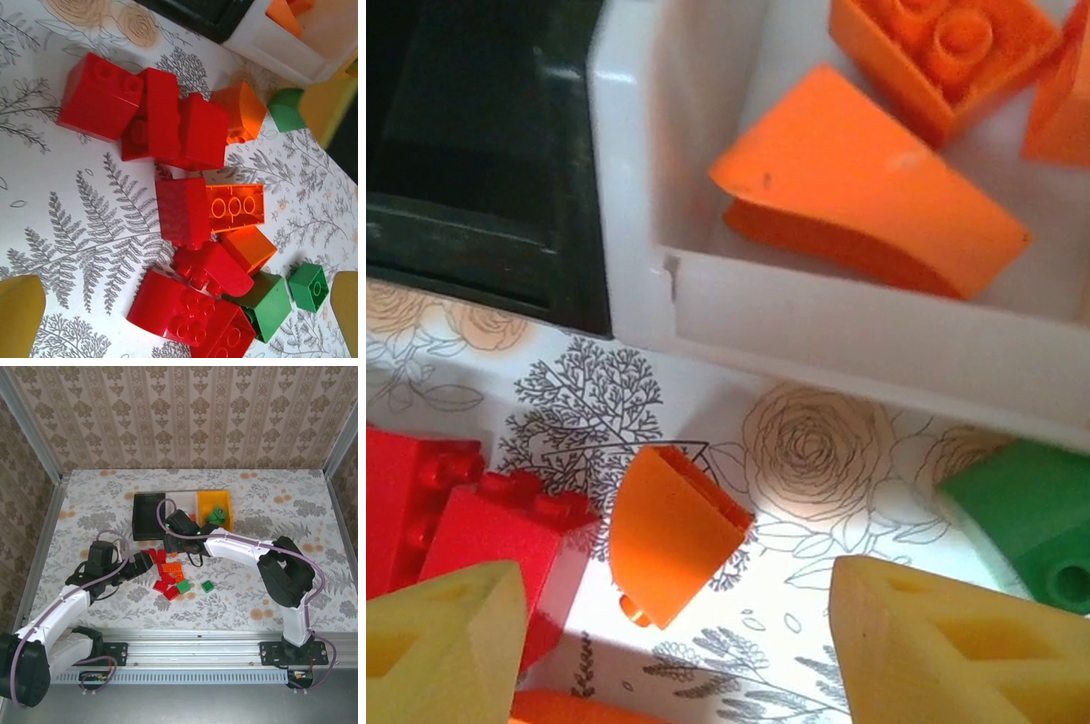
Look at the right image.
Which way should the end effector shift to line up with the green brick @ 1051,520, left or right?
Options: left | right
right
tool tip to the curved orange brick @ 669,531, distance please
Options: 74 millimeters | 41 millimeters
41 millimeters
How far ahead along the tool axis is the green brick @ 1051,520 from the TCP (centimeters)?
2.6 centimeters
